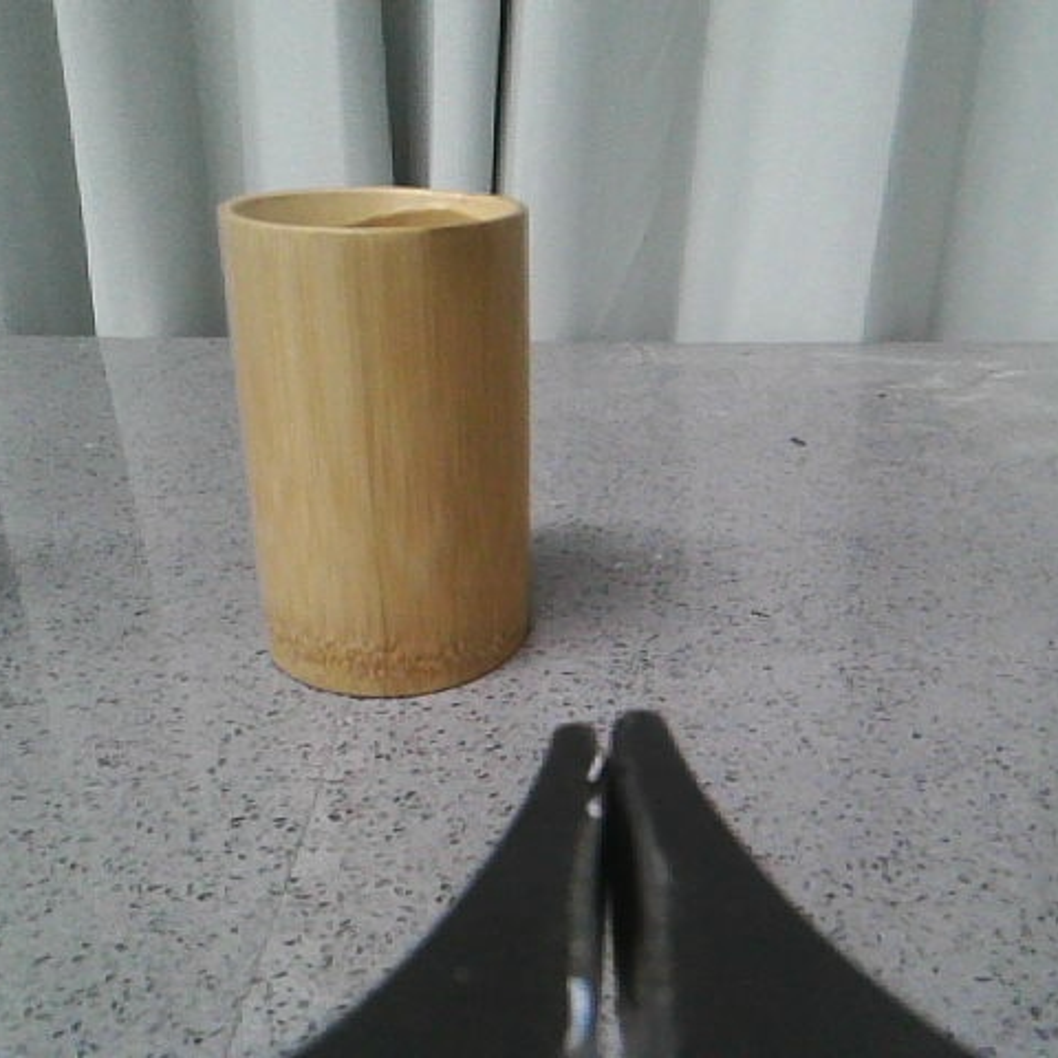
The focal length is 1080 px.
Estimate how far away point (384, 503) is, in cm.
27.7
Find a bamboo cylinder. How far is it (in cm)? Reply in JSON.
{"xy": [375, 437], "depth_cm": 27.0}
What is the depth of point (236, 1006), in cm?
20.8
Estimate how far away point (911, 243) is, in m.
0.69
